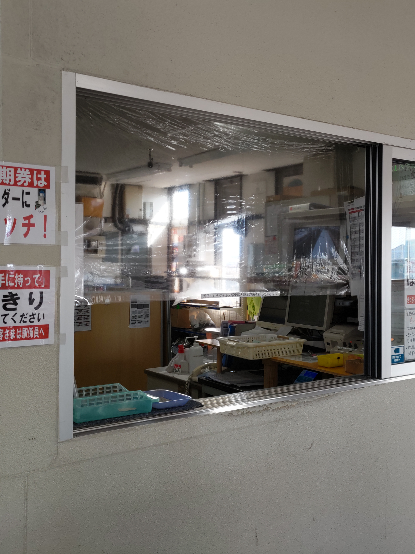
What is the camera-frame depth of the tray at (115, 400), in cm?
188.1
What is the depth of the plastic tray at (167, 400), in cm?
199.5
